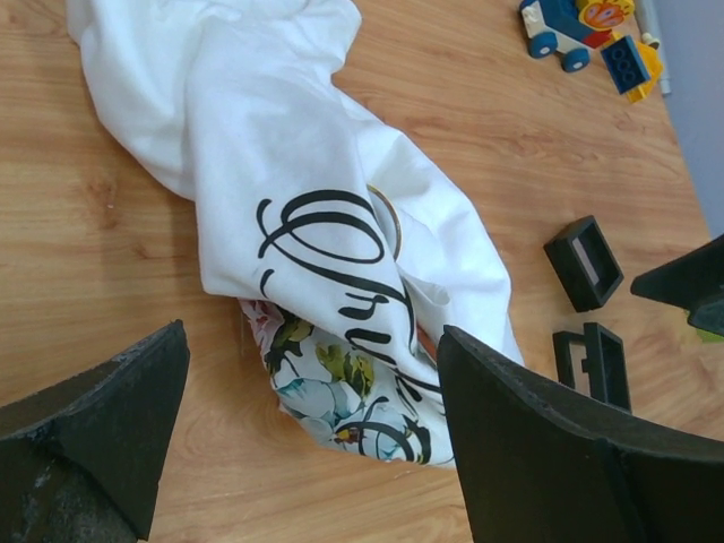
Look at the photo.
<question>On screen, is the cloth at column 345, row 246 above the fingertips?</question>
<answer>yes</answer>
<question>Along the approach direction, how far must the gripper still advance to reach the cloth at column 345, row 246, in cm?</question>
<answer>approximately 4.3 cm</answer>
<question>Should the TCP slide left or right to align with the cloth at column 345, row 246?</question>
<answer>right</answer>
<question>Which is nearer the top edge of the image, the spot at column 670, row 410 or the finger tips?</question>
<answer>the finger tips</answer>
